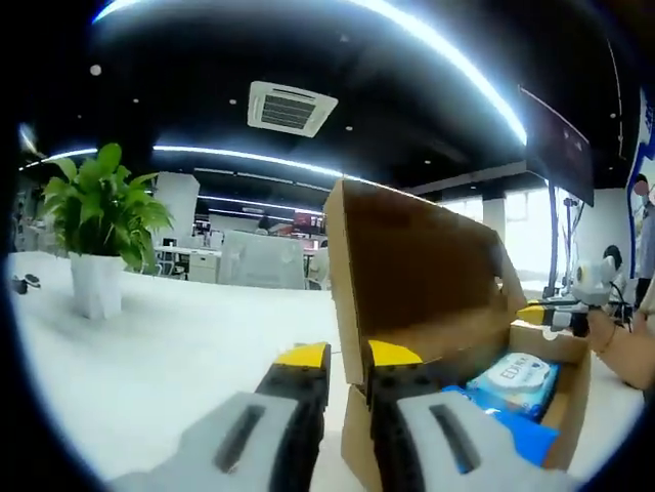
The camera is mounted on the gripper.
Determine whether the surface at (372, 161) is positioned at a distance of less than 6 ft from the camera. Write 1 for yes and 0 for no.
0
How much distance separates the camera from the white table @ (174, 359), in feet?
roughly 0.7 ft
When you look at this picture and think about how far things are from the camera, which would you say is nearer, the surface at (367, 424) or the surface at (264, 103)?
the surface at (367, 424)
Compute the depth of the surface at (397, 161) in camera coordinates. Give it in feet.
roughly 11.1 ft
Distance of the surface at (175, 160) from the lens, in feet?
roughly 10.1 ft
How far away from the viewer does the surface at (208, 169) sit, in feet?
roughly 12.3 ft
